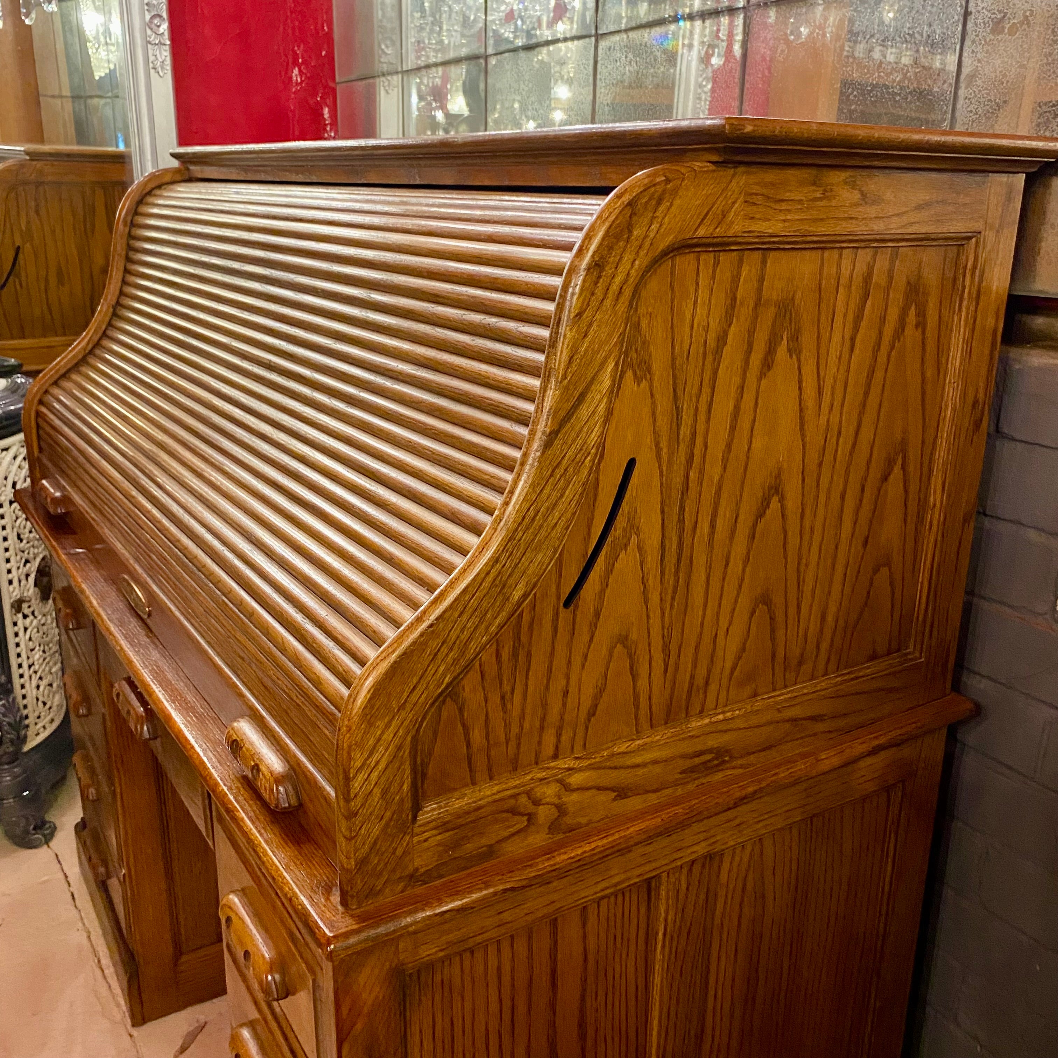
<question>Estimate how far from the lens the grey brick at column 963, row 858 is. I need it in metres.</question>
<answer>1.5 metres.</answer>
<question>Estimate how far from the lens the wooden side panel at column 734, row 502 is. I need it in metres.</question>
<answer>1.2 metres.</answer>
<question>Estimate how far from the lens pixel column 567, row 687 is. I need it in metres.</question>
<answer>1.2 metres.</answer>
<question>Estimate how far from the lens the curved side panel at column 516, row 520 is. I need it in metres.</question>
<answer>1.1 metres.</answer>
